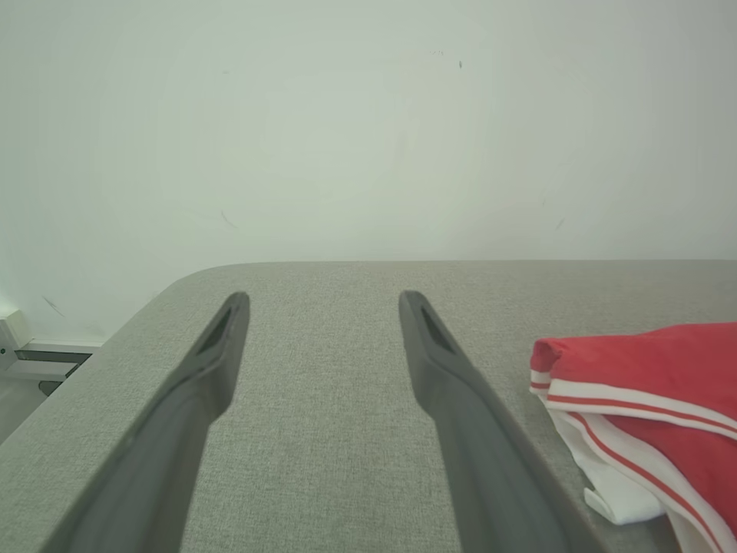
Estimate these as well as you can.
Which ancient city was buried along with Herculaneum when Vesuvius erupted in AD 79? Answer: Pompeii
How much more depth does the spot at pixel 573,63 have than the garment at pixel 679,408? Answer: 35.7 cm
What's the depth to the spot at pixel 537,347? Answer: 26.1 cm
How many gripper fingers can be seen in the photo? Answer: There are two gripper fingers in view.
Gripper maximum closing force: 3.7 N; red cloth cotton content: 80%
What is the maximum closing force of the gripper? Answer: The gripper's maximum closing force is 3.7 N.
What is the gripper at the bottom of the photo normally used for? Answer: It is used for grasping and holding objects.
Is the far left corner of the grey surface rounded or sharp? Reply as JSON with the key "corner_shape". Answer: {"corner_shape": "rounded"}
